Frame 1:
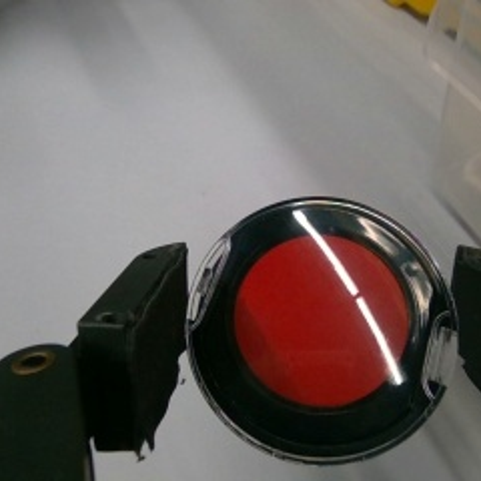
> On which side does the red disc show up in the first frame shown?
Right.
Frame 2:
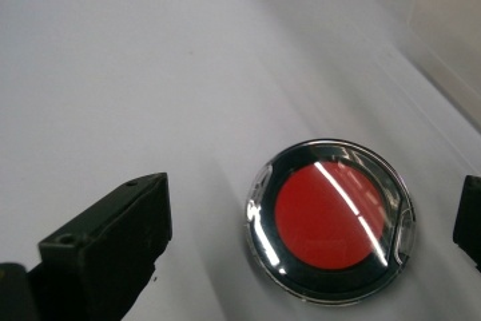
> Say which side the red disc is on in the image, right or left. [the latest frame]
Right.
